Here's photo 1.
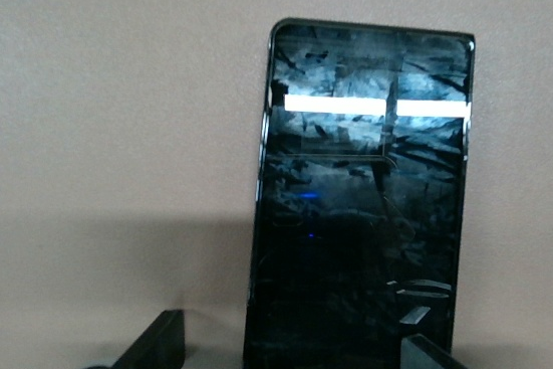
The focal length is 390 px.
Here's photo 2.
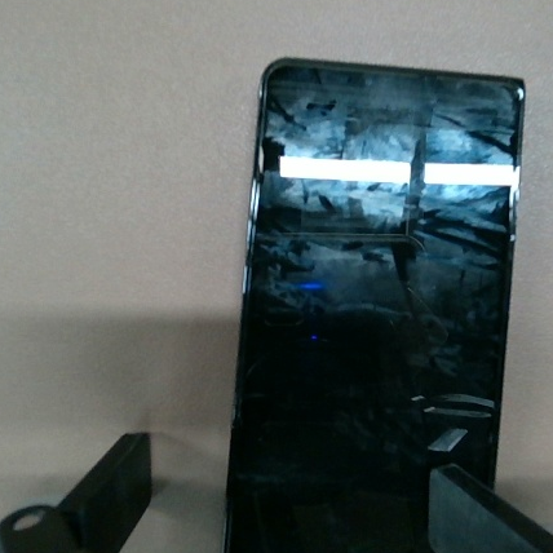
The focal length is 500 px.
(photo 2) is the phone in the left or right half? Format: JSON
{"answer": "right"}
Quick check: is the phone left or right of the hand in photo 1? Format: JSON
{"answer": "right"}
